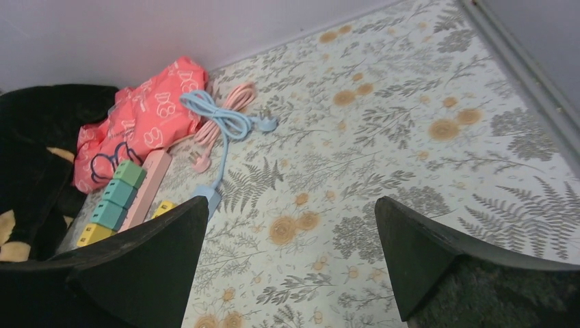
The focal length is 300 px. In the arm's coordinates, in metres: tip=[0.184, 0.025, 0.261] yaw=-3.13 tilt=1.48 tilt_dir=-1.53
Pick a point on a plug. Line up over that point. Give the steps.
Plug: pixel (202, 162)
Where the gripper would land: (370, 297)
Gap right in the image ≈ -0.273 m
Gap up in the image ≈ 0.252 m
Image right, in the arm's axes = (cos(yaw), sin(yaw)) = (cos(-3.13), sin(-3.13)) = (-1.000, -0.012)
Image up, in the arm's axes = (-sin(yaw), cos(yaw)) = (0.012, -1.000)
Move = gap right × image right + gap up × image up = -0.273 × (-1.000, -0.012) + 0.252 × (0.012, -1.000) = (0.276, -0.249) m
Goal = tip + move = (0.184, 0.025) + (0.276, -0.249) = (0.460, -0.224) m
Length of the move = √(0.276² + (-0.249)²) = 0.372 m
Already lined up (within 0.02 m)? 0.372 ≥ 0.02, so no
